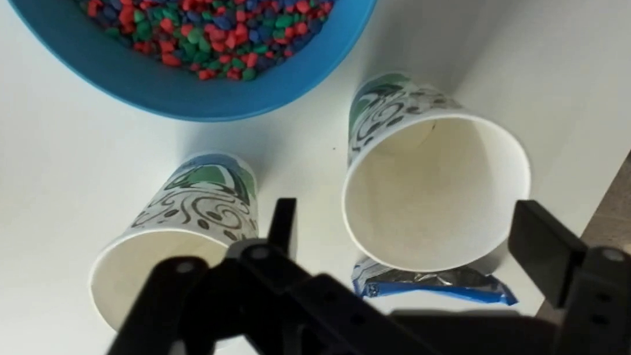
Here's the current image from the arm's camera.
Estimate the true distance between the spot at pixel (151,146) and the spot at pixel (516,156). In centimeters, please.

23.3 cm

What's the distance to the paper cup located at (433,178) from the camera position, in centimeters?

26.7 cm

Work out how far the white bench located at (18,154) is from the paper cup located at (433,178). In centimeters, please.

28.3 cm

how far the spot at pixel (255,219) from the spot at pixel (332,189)
In centimeters, please.

7.6 cm

Of the spot at pixel (516,156) and the white bench located at (18,154), which is a longer way from the camera?

the white bench located at (18,154)

What's the distance from my viewpoint to the spot at pixel (444,351), in centimeters?

8.3 cm

What's the camera depth reading for the spot at pixel (255,219), in centimeters?

27.0 cm

Camera-wise, the spot at pixel (151,146) or the spot at pixel (562,345), which is closer?

the spot at pixel (562,345)

